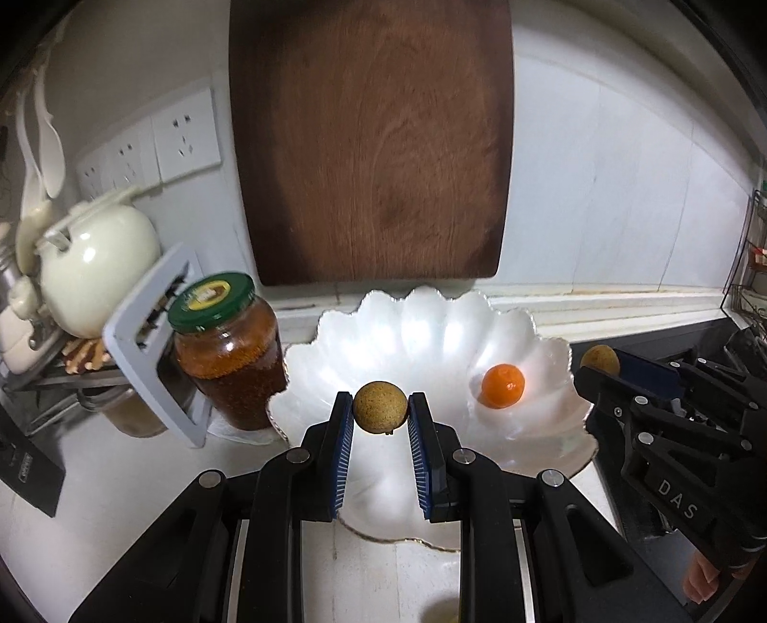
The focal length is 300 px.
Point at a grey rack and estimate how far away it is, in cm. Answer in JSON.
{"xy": [153, 340], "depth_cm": 20.0}
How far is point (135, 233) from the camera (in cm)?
20.5
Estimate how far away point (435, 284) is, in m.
0.355
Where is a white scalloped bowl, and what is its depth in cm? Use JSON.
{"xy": [422, 326], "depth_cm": 35.0}
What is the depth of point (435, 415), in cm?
28.0
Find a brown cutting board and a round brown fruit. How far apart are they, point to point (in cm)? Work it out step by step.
Brown cutting board: at (374, 139), depth ~ 22.7 cm
Round brown fruit: at (380, 407), depth ~ 10.8 cm
Offset in the image plane ~ 19.8 cm
Depth offset = 22.7 - 10.8 = 11.9 cm
Total distance = sqrt(offset in the image plane**2 + depth offset**2) = sqrt(19.8**2 + 11.9**2) = 23.1 cm
